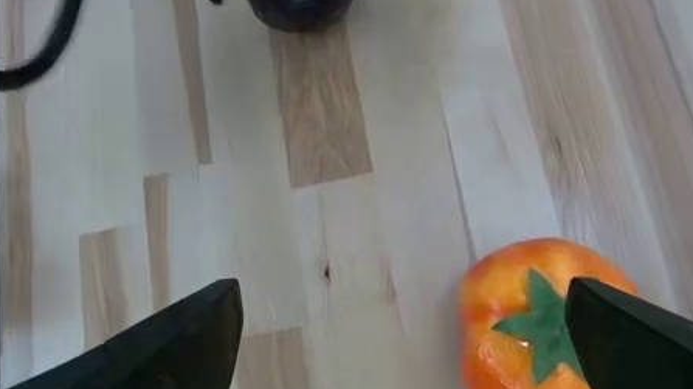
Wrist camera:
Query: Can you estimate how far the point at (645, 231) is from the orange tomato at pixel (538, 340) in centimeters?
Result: 10.1 cm.
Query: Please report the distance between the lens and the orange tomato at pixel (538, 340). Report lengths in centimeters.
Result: 18.1 cm.
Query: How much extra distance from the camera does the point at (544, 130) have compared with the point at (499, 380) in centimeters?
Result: 7.6 cm.
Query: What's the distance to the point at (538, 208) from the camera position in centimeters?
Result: 25.2 cm.
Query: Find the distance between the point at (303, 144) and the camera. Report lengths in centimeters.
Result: 28.3 cm.
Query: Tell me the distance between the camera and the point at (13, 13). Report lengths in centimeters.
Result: 34.3 cm.
